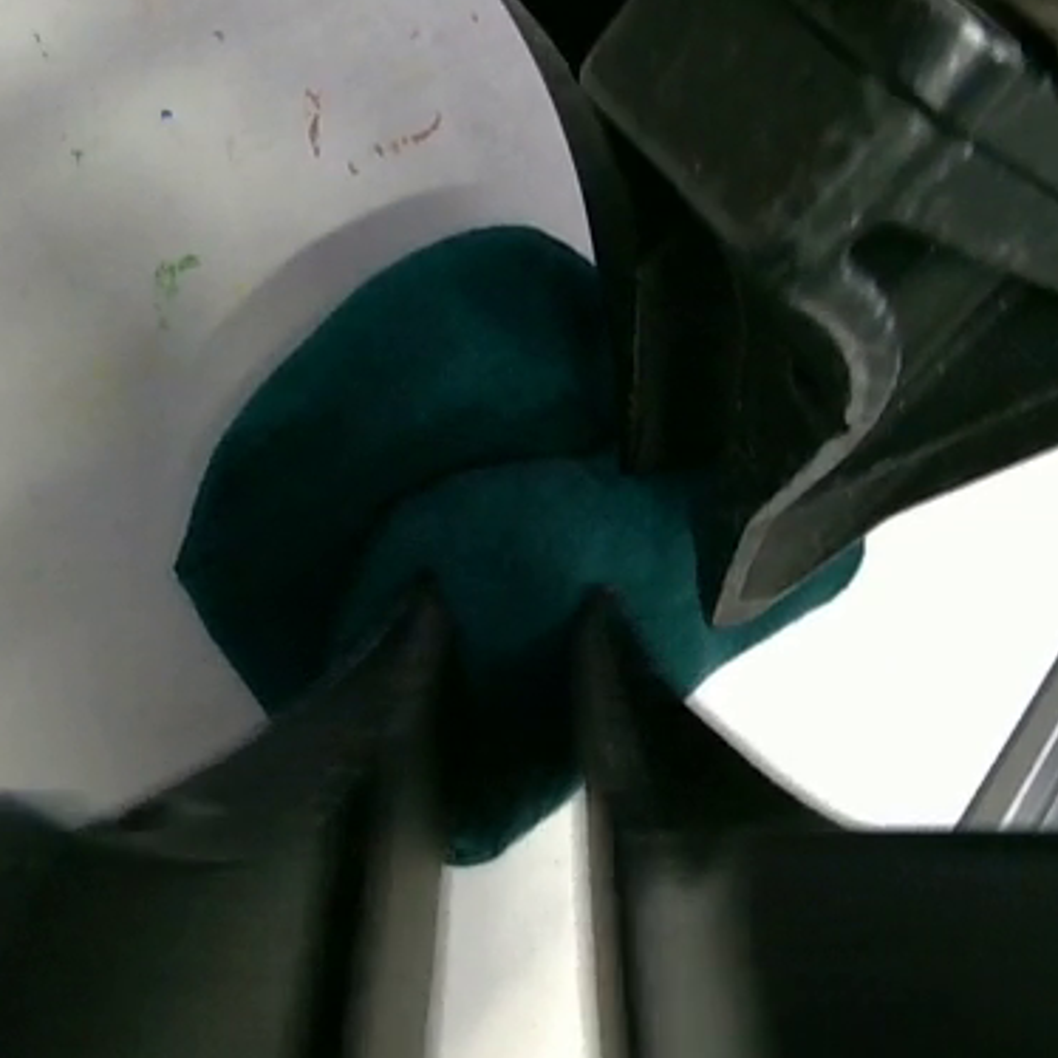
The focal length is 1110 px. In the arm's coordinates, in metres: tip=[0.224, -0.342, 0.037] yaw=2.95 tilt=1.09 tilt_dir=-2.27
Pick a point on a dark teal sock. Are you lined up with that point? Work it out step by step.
Dark teal sock: at (434, 439)
Where the gripper would land if lowered straight down: (403, 592)
Error right in the image ≈ -0.006 m (as if seen from straight overhead; perspective puts the point's pixel right of the landing spot)
Error up in the image ≈ 0.022 m
Image right, in the arm's axes = (cos(yaw), sin(yaw)) = (cos(2.95), sin(2.95)) = (-0.982, 0.190)
Image up, in the arm's axes = (-sin(yaw), cos(yaw)) = (-0.190, -0.982)
Move = error right * image right + error up * image up = -0.006 * (-0.982, 0.190) + 0.022 * (-0.190, -0.982) = (0.002, -0.023) m
Goal = tip + move = (0.224, -0.342) + (0.002, -0.023) = (0.226, -0.365) m
Length of the move = sqrt(0.002^2 + (-0.023)^2) = 0.023 m
Lined up (within 0.02 m)? 0.023 >= 0.02, so no
